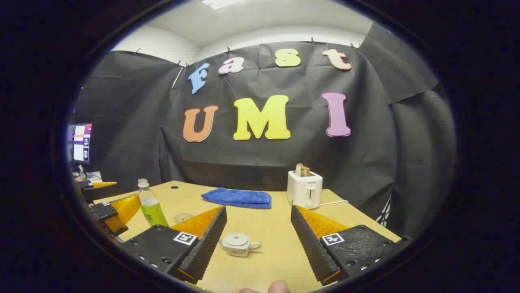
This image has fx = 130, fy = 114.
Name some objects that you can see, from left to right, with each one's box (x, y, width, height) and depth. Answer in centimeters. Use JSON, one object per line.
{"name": "blue letter F", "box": [188, 63, 21, 31], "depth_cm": 91.8}
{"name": "blue towel", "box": [202, 187, 69, 22], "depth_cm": 61.8}
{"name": "pink letter", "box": [218, 57, 27, 17], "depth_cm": 84.4}
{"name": "yellow letter M", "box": [233, 95, 57, 45], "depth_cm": 74.9}
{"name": "white toaster", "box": [287, 171, 36, 38], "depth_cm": 48.5}
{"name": "pink letter", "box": [322, 92, 29, 45], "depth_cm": 62.7}

